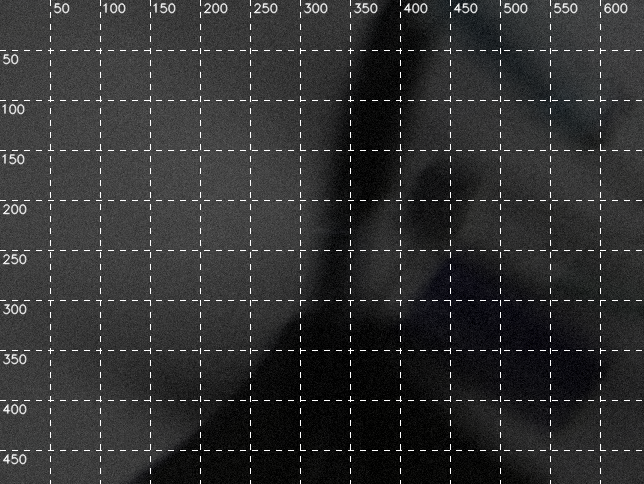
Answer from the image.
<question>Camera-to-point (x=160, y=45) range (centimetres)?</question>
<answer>Along the camera's viewing axis, point (x=160, y=45) is 10.8 centimeters out.</answer>
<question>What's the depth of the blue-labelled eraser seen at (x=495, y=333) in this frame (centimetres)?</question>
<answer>The blue-labelled eraser seen at (x=495, y=333) has a depth from the camera of 10.5 centimeters.</answer>
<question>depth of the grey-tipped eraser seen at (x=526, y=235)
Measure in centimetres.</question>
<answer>The camera is separated from the grey-tipped eraser seen at (x=526, y=235) by 10.3 centimeters.</answer>
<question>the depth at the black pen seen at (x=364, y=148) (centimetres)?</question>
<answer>From the look of it, the black pen seen at (x=364, y=148) is 10.9 centimeters from the camera.</answer>
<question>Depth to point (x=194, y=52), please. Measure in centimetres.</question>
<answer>The photo places point (x=194, y=52) at a depth of 10.8 centimeters.</answer>
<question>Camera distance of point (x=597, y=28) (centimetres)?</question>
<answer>Point (x=597, y=28) sits 10.4 centimeters from the camera.</answer>
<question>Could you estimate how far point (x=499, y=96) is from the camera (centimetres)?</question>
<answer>The depth of point (x=499, y=96) is 10.7 centimeters.</answer>
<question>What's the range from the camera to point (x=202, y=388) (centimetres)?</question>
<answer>The distance from the camera to point (x=202, y=388) is 12.2 centimeters.</answer>
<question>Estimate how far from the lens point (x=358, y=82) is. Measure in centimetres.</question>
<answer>Relative to the camera, point (x=358, y=82) sits at a depth of 10.7 centimeters.</answer>
